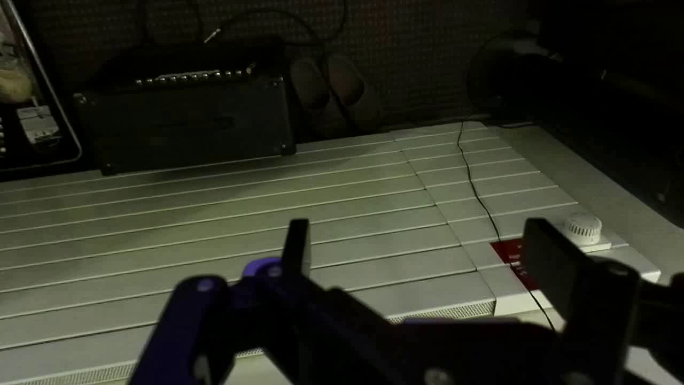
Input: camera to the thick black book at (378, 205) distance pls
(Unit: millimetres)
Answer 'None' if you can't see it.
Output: None
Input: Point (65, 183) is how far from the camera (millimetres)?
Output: 1154 millimetres.
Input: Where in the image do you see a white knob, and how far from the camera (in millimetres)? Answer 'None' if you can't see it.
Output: (582, 227), 743 millimetres
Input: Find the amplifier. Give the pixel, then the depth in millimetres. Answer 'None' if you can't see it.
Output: (187, 117), 928 millimetres
